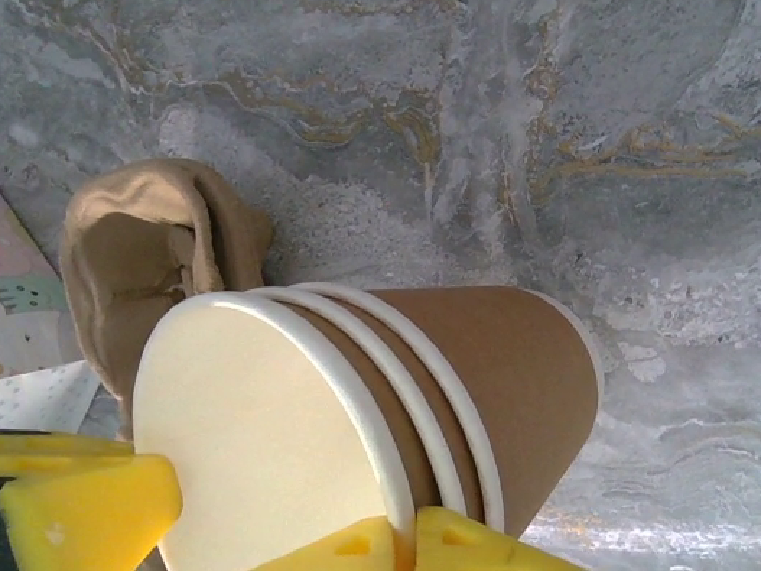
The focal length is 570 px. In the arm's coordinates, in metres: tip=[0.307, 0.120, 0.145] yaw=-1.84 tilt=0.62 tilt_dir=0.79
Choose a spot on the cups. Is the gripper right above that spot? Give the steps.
Cups: pixel (370, 401)
Where the gripper would land: (591, 381)
Offset right in the image: about -0.003 m
Offset up in the image: about 0.025 m, ignoring height (the point only appears below the landing spot because of the viewpoint)
Image right, in the arm's axes = (cos(yaw), sin(yaw)) = (cos(-1.84), sin(-1.84)) = (-0.266, -0.964)
Image up, in the arm's axes = (-sin(yaw), cos(yaw)) = (0.964, -0.266)
Move = offset right * image right + offset up * image up = -0.003 * (-0.266, -0.964) + 0.025 * (0.964, -0.266) = (0.025, -0.004) m
New position = tip + move = (0.307, 0.120) + (0.025, -0.004) = (0.332, 0.116) m
Distance to move = sqrt(0.025^2 + (-0.004)^2) = 0.025 m
Lined up (within 0.02 m)? 0.025 >= 0.02, so no
